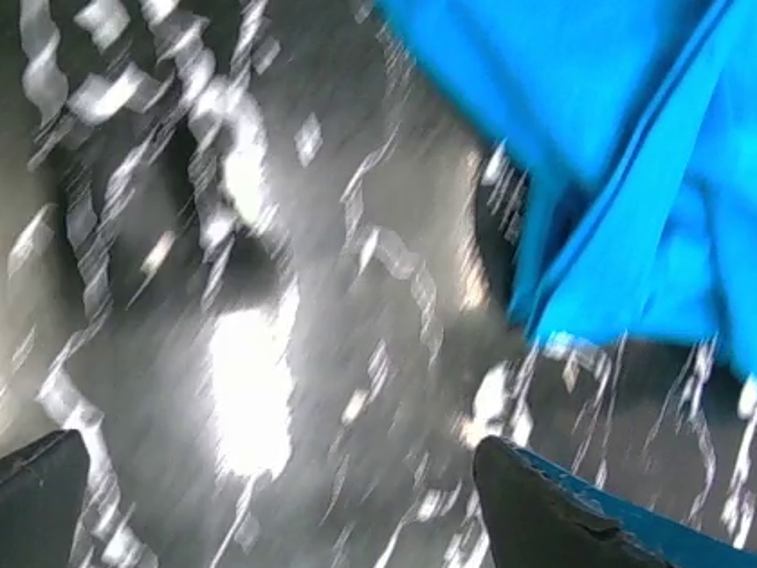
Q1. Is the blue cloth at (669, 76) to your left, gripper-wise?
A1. No.

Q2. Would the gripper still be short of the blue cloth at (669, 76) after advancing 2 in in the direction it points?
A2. Yes.

